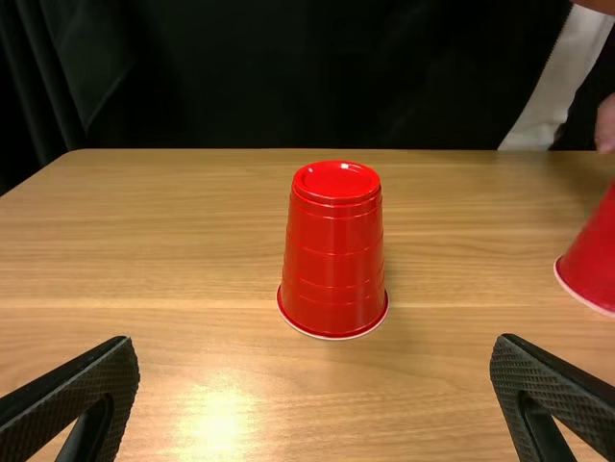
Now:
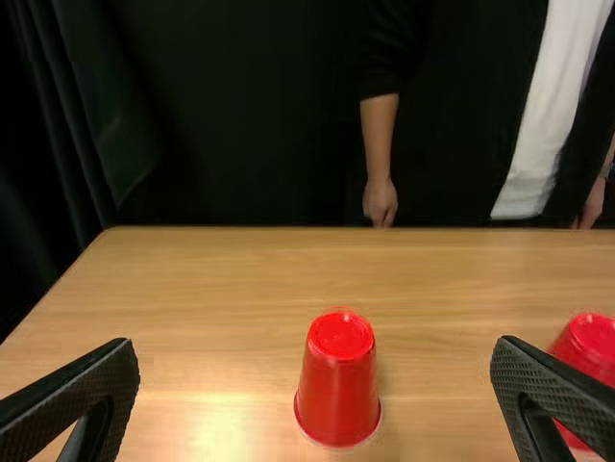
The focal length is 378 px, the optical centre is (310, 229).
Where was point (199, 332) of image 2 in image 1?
[169, 240]
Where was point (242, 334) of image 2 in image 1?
[223, 242]
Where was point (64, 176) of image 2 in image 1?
[21, 89]
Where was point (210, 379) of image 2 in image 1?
[179, 286]
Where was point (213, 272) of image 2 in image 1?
[193, 187]
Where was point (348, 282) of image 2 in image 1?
hidden
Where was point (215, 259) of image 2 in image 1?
[196, 175]
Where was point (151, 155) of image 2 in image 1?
[122, 62]
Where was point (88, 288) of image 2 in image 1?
[40, 200]
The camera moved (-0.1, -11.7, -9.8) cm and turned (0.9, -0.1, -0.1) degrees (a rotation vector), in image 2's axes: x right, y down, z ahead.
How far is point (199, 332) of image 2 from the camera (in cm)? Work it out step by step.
Match in image 1: (169, 240)
Lens distortion: small
With the camera's turn undone = (169, 240) rotated by (-0.9, 0.1, 0.1) degrees = (170, 246)
Disparity in y = 246 - 332 = -86 px
Pixels from centre = 246 - 229 = 17 px
Depth = (focal length * move down - pixels from centre * move ahead) / disparity = (378 * (-11.7) - 17 * (-9.8)) / (-86) = (-4422.6 - (-166.6)) / (-86) = -4256 / (-86) = 49.5 cm
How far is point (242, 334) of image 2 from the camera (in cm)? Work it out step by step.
Match in image 1: (223, 242)
Lens distortion: small
With the camera's turn undone = (223, 242) rotated by (-0.9, 0.1, 0.1) degrees = (224, 248)
Disparity in y = 248 - 334 = -86 px
Pixels from centre = 248 - 229 = 19 px
Depth = (focal length * move down - pixels from centre * move ahead) / disparity = (378 * (-11.7) - 19 * (-9.8)) / (-86) = (-4422.6 - (-186.2)) / (-86) = -4236.4 / (-86) = 49.3 cm
